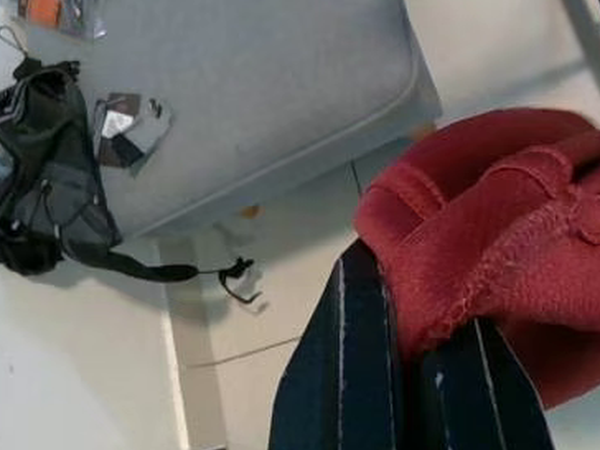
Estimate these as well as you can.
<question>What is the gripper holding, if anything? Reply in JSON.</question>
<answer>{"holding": "red cloth"}</answer>
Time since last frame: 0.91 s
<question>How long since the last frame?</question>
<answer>It has been 0.91 s since the last frame.</answer>
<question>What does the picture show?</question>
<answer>A gripper with dark, striped jaws holds a bunched red cloth above a pale tiled floor, near a grey padded surface and a black backpack.</answer>
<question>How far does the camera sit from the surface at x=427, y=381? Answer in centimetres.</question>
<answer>7.5 centimeters</answer>
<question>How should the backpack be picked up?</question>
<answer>Grip it by a strap or top handle and lift slowly, keeping the loose strap from snagging.</answer>
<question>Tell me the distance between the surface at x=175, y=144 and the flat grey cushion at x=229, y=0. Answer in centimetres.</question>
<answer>18.7 centimeters</answer>
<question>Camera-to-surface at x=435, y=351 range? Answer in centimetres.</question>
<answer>7.6 centimeters</answer>
